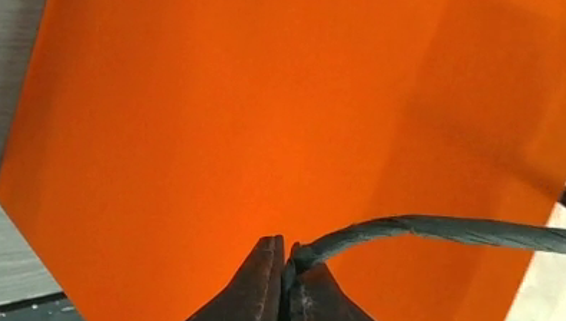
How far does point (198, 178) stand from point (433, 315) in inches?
3.93

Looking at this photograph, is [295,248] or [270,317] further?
[295,248]

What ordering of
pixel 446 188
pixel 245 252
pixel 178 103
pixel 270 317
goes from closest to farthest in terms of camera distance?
pixel 270 317 → pixel 446 188 → pixel 245 252 → pixel 178 103

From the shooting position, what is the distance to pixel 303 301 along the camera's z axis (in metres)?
0.097

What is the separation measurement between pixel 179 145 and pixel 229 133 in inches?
1.08

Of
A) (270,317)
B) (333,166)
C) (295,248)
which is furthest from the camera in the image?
(333,166)

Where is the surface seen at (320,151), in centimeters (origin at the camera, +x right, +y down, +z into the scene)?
(1.1, -0.3, 18.3)

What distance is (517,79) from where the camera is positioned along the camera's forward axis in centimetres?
14.5

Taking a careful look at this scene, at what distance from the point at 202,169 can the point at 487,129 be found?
10.6cm

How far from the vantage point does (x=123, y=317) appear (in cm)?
24.9

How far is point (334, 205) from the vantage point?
17.9 cm

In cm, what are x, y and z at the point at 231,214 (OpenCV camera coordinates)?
(-1.7, 1.8, 20.8)

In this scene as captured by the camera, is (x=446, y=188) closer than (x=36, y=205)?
Yes

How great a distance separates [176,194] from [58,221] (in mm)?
91

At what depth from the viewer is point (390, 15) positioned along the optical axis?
0.169m

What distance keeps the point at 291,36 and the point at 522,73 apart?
0.246ft

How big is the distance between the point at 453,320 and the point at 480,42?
0.227 ft

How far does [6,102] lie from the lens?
32.8 cm

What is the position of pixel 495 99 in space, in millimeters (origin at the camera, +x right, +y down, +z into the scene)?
(51, -15, 148)

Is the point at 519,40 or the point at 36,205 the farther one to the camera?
the point at 36,205

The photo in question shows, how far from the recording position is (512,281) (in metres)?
0.144

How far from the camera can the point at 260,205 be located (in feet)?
0.654

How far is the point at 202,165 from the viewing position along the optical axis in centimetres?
22.0
